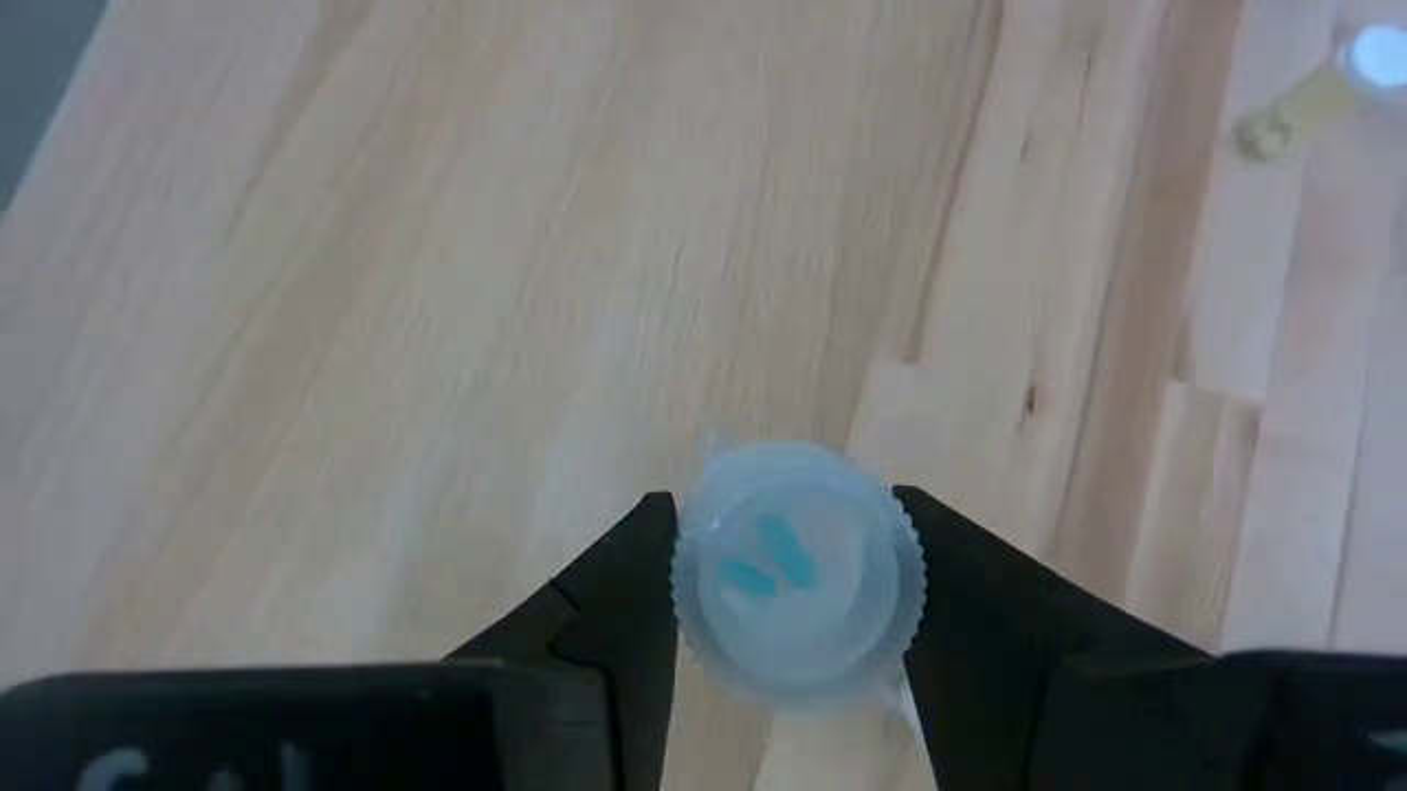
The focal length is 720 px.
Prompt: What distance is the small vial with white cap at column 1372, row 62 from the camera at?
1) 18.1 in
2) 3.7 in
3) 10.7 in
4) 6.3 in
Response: 3

